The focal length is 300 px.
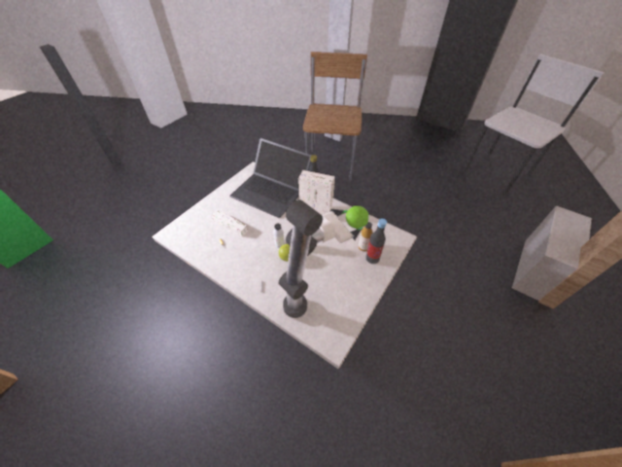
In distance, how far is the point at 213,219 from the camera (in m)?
1.399

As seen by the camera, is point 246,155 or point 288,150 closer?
point 288,150

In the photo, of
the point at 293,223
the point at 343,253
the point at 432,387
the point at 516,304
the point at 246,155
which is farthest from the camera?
the point at 246,155

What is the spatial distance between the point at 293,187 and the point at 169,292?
1052 mm

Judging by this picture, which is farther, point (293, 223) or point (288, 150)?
point (288, 150)

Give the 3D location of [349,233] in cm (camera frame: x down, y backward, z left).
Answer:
(0.2, -98.2, -12.7)

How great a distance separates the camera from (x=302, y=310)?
3.550ft

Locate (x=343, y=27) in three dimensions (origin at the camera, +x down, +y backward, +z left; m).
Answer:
(-1.550, -2.243, -0.245)

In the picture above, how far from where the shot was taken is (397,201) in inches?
94.16

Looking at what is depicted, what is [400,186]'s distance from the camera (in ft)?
8.250

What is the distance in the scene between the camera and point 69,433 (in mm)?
1385

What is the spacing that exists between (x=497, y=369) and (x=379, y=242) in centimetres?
107.2

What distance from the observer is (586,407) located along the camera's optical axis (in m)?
1.454

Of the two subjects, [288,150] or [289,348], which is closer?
[288,150]

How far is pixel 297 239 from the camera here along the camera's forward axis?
83.1 centimetres

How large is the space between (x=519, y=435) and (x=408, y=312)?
71.9 cm

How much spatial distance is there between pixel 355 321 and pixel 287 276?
0.329 metres

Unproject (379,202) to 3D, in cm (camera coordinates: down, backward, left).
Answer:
(-24.5, -238.4, -54.9)

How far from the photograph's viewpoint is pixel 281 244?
129.1cm

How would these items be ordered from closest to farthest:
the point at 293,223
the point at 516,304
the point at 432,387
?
the point at 293,223 < the point at 432,387 < the point at 516,304

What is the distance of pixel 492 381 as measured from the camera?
1.528 metres

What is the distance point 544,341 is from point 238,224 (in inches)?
70.29

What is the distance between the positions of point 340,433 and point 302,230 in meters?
1.129
